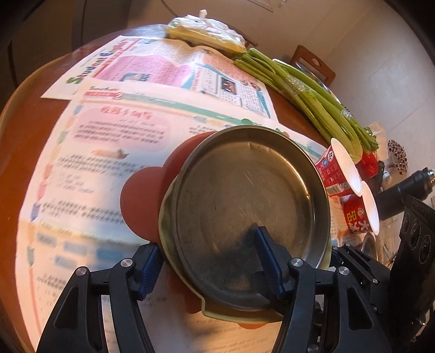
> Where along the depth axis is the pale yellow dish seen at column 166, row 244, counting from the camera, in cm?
9.3
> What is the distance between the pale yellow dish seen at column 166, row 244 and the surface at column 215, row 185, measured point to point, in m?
0.054
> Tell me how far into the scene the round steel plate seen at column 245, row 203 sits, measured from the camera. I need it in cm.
12.5
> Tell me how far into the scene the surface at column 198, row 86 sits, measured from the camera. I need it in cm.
21.6
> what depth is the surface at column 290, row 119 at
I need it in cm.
29.3
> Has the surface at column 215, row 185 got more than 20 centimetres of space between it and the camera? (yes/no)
No.
